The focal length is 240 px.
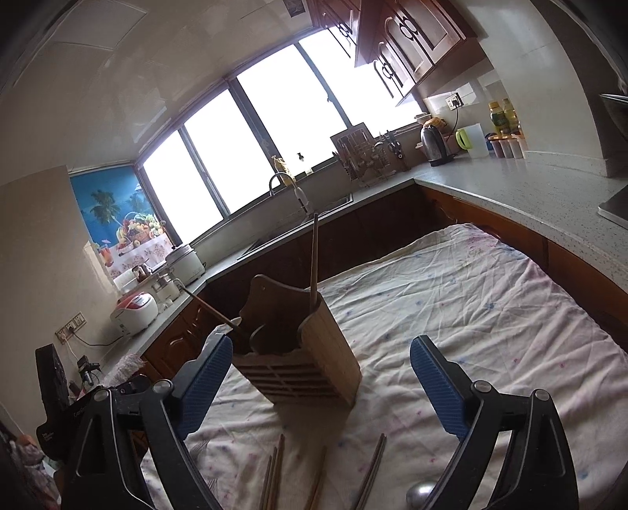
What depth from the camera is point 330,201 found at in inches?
68.60

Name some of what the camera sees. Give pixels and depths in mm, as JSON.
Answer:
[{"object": "holder", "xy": [298, 353], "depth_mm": 241}]

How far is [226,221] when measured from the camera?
2.101 meters

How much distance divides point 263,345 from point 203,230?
227.5 centimetres

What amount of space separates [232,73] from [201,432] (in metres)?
2.432

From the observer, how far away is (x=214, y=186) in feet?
6.614

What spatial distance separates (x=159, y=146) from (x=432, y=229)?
2.560m

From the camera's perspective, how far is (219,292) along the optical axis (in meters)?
1.533

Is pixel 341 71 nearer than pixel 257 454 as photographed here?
No

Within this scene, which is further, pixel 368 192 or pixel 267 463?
pixel 368 192

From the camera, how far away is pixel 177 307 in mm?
1251

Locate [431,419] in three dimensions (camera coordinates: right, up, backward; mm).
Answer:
(120, -161, -201)

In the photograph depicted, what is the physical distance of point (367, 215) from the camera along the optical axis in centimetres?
122.5

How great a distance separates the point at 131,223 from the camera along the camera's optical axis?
1.717 metres

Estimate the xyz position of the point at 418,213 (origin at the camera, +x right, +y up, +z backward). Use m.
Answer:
(0.526, 0.295, -1.173)

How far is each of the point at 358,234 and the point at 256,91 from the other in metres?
1.601

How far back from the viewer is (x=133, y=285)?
1465 millimetres

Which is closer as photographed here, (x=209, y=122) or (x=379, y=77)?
(x=379, y=77)
